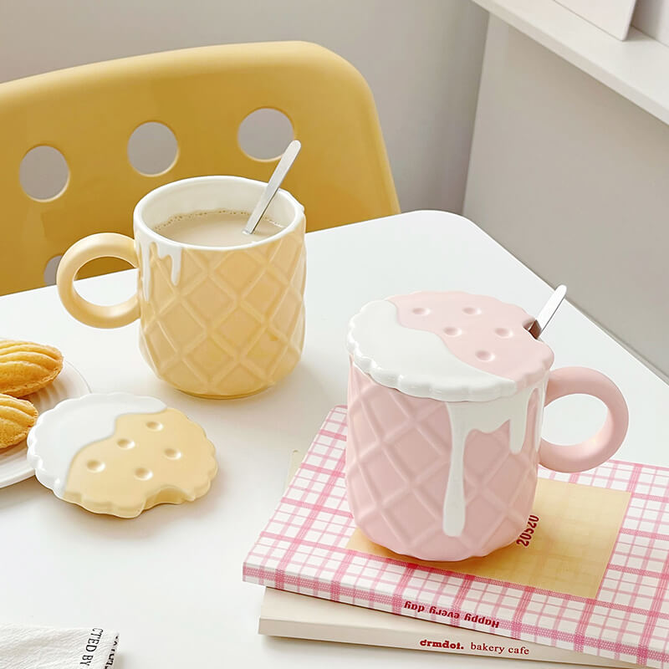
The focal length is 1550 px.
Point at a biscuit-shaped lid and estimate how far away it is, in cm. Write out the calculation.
Pixel: (447, 345)
Edge pixels: (349, 335), (551, 357)
Apparent size = √((551 − 349)² + (357 − 335)²) = 203 px
Real size ≈ 8.9 cm
Depth = focal length × real size / apparent size = 1550 × 8.9 / 203 = 68.0 cm
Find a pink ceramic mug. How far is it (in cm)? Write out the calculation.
Pixel: (457, 423)
Edge pixels: (429, 559), (482, 298)
Apparent size = √((482 − 429)² + (559 − 298)²) = 266 px
Real size ≈ 11.8 cm
Depth = focal length × real size / apparent size = 1550 × 11.8 / 266 = 68.8 cm
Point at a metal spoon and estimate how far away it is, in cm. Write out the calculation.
Pixel: (273, 185)
Edge pixels: (246, 233), (298, 140)
Apparent size = √((298 − 246)² + (233 − 140)²) = 107 px
Real size ≈ 5.7 cm
Depth = focal length × real size / apparent size = 1550 × 5.7 / 107 = 82.6 cm
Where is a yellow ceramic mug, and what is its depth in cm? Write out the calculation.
Pixel: (206, 290)
Edge pixels: (80, 240), (303, 330)
Apparent size = √((303 − 80)² + (330 − 240)²) = 240 px
Real size ≈ 12.7 cm
Depth = focal length × real size / apparent size = 1550 × 12.7 / 240 = 82.0 cm
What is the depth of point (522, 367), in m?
0.668
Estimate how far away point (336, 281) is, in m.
0.976
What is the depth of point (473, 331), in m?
0.690
